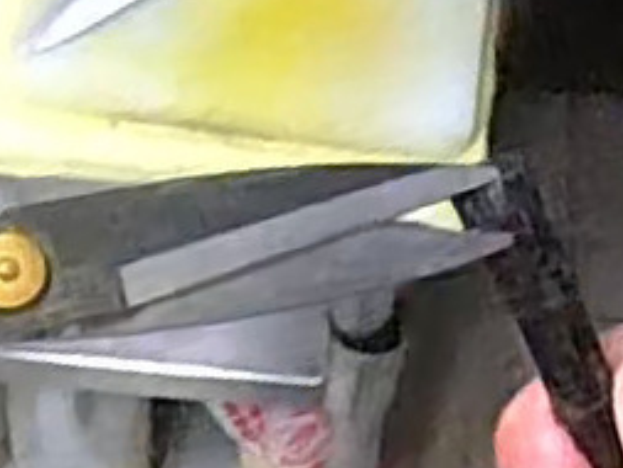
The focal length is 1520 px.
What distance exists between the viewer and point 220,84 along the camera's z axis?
0.74 metres

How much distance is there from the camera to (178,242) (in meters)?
0.21

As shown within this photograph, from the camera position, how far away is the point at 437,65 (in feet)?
2.41

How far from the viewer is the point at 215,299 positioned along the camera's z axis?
21.4cm

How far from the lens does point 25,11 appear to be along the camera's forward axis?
2.498 feet

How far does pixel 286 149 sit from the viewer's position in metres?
0.72

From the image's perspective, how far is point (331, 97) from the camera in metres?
0.73

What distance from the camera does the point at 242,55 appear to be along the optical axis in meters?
0.74

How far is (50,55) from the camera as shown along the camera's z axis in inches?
29.54
